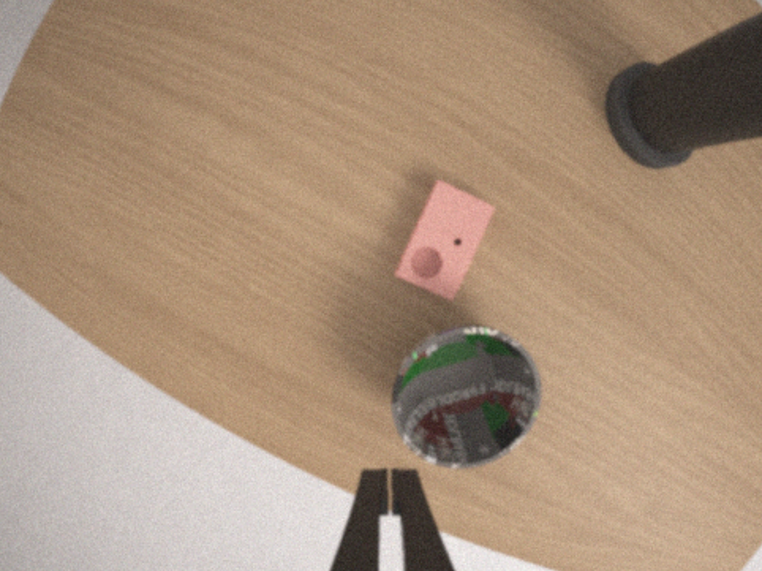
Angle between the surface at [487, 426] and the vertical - 27 deg
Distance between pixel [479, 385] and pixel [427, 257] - 11 centimeters
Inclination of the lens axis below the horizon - 83 deg
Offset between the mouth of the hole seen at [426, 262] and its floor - 1 centimeter
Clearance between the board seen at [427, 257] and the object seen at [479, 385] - 2 centimeters
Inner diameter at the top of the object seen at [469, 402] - 10 centimeters
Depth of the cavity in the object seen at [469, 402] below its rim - 5 centimeters
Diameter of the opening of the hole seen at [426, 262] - 2 centimeters
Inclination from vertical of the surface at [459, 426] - 34 deg
